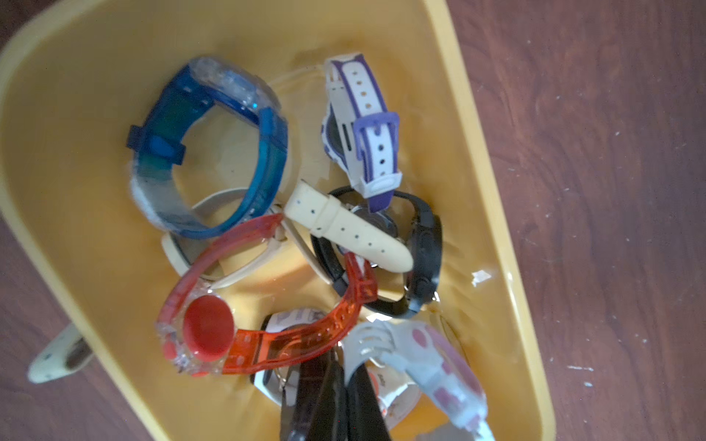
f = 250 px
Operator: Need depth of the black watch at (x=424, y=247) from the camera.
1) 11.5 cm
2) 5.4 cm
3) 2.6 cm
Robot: 1
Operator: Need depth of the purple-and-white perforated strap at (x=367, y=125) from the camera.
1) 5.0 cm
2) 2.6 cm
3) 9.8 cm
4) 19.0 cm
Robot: 3
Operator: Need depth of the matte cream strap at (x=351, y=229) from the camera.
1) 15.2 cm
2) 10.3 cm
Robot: 2
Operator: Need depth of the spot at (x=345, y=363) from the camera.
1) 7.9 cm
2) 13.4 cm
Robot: 1
